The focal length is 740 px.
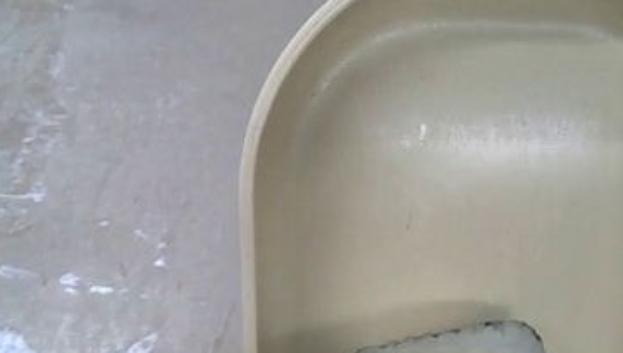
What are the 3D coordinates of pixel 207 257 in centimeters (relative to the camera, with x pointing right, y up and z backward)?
(-3.4, -2.6, -23.7)

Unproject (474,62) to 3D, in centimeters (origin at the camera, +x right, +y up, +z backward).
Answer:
(3.4, 2.3, -15.9)

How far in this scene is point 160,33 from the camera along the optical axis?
0.25 metres

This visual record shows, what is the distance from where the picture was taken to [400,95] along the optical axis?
0.16 m

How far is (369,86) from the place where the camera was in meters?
0.16

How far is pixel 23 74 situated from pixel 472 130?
0.510ft

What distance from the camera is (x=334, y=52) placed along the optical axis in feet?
0.51

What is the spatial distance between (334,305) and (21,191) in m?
0.13

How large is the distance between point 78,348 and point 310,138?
12.0 cm

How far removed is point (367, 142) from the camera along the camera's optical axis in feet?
0.53

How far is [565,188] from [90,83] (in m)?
0.16

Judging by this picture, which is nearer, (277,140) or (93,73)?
(277,140)

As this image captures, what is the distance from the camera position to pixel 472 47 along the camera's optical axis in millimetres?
159

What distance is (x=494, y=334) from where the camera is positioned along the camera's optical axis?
0.499ft

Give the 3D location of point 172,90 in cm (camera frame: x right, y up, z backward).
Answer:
(-4.5, 2.7, -24.6)

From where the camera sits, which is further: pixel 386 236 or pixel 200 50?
pixel 200 50

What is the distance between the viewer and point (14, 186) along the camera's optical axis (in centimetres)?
23.9

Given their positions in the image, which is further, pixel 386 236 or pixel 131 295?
pixel 131 295

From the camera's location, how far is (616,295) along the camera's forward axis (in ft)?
0.53

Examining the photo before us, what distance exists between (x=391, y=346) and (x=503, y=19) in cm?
7.2

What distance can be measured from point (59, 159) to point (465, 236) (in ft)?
0.46
